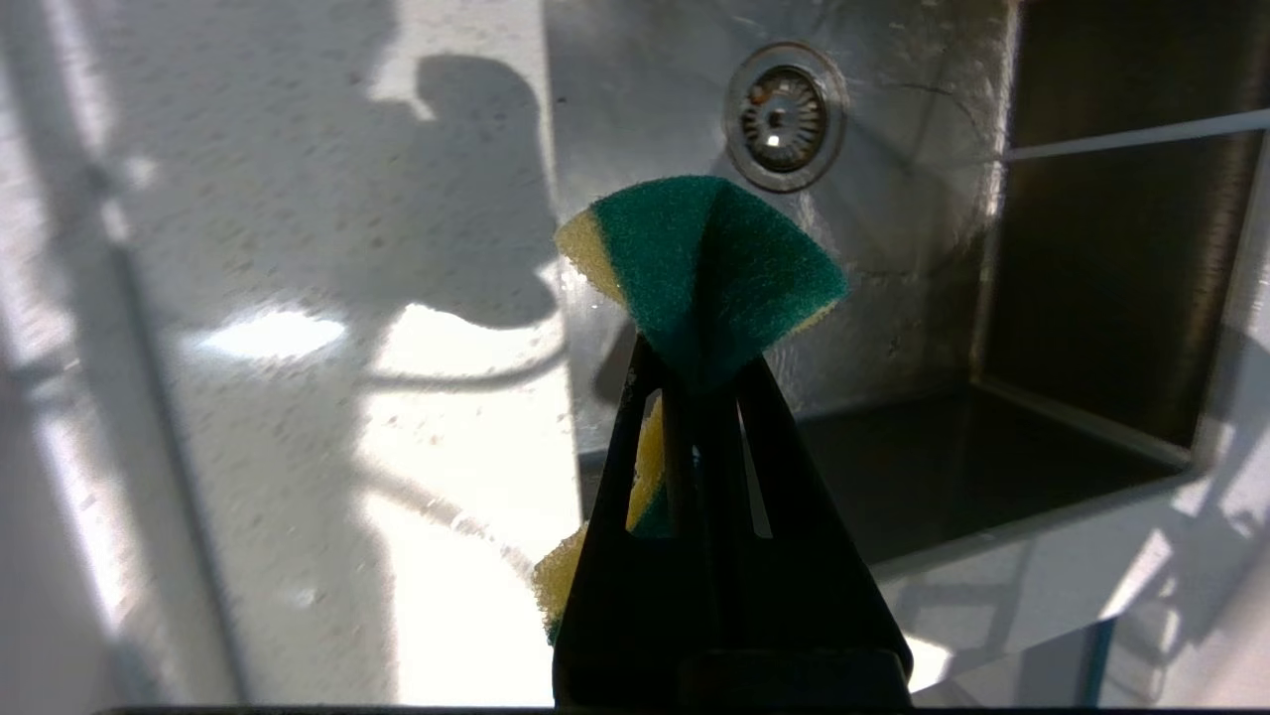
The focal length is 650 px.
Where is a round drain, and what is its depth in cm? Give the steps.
Pixel: (787, 95)
Opposite edges: (769, 190), (798, 45)
Span in pixels = sqrt((798 - 769)**2 + (190 - 45)**2) = 148 px
True span ~ 12.1 cm
Depth = focal length * true span / span in pixels = 650 * 12.1 / 148 = 53.1 cm
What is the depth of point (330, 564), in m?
0.281
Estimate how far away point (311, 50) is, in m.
0.232
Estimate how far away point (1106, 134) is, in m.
0.536
